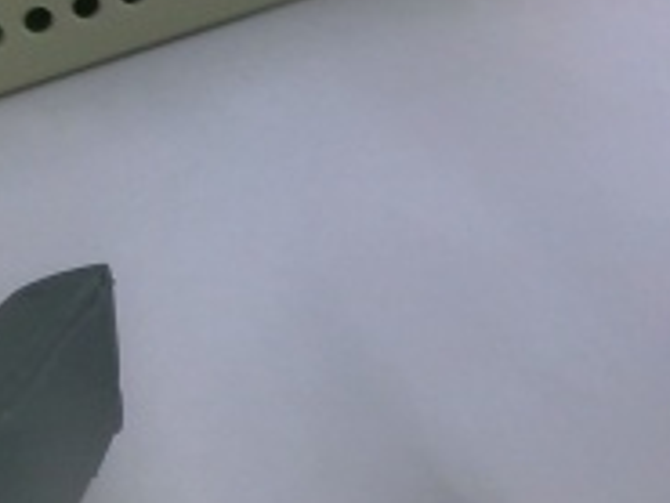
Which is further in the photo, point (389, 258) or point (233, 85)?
point (233, 85)

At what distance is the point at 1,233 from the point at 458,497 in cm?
13.9

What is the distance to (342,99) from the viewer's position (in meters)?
0.25

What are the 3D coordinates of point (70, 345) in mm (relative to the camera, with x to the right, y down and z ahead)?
(-28, 10, 83)

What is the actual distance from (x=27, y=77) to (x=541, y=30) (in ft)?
0.56

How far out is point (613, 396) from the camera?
172 mm

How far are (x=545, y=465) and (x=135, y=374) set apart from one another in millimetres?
93

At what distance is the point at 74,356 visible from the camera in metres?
0.08

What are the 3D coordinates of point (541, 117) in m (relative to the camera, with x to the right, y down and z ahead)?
(0.062, -0.040, 0.236)

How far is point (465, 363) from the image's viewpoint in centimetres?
18.0

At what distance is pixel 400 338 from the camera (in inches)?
7.28

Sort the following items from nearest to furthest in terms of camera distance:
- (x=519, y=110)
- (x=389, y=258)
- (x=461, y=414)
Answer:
(x=461, y=414)
(x=389, y=258)
(x=519, y=110)

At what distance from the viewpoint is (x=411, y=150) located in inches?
9.01

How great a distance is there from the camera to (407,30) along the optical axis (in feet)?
0.89

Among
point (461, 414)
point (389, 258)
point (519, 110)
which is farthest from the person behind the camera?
point (519, 110)

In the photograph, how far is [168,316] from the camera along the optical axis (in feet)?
0.63

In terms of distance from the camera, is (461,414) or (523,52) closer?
(461,414)

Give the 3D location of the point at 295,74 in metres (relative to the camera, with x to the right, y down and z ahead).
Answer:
(-0.013, -0.057, 0.256)

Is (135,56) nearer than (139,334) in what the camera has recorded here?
No

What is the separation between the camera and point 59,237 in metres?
0.21

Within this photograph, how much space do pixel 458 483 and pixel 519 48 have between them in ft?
0.51

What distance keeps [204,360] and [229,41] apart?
0.427 ft
